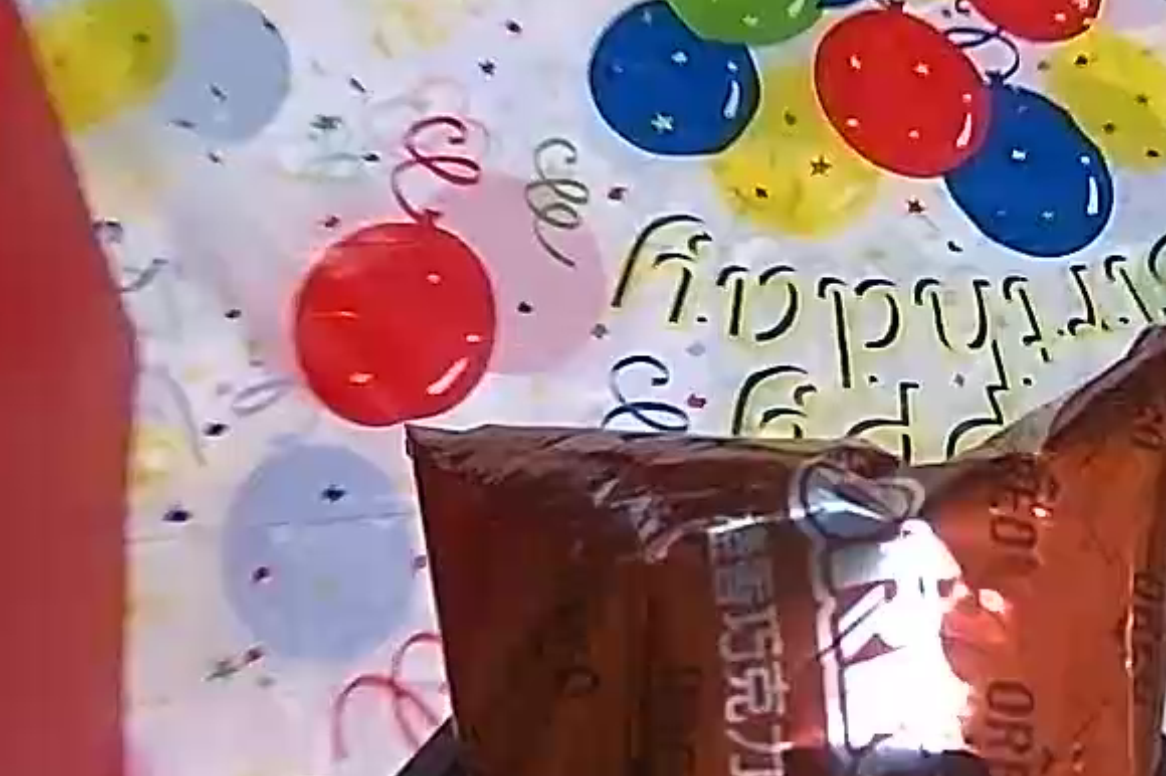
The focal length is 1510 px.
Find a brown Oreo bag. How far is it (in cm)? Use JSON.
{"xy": [815, 712], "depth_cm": 11.2}
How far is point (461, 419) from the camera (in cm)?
29.9
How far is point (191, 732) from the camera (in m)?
0.257
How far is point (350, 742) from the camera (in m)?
0.262
